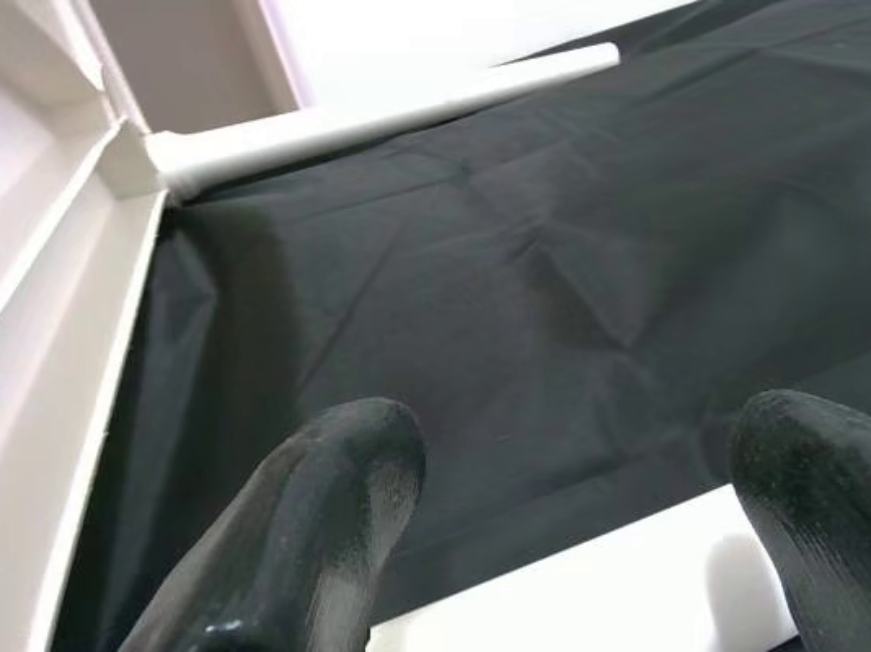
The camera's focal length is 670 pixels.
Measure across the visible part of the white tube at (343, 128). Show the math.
Actual size ~ 34.9 cm
Edge pixels: (159, 168), (572, 79)
Size in pixels = sqrt((572 - 159)**2 + (168 - 79)**2) = 422 px
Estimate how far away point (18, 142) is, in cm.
28.1
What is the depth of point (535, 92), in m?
0.58
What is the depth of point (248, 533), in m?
0.06
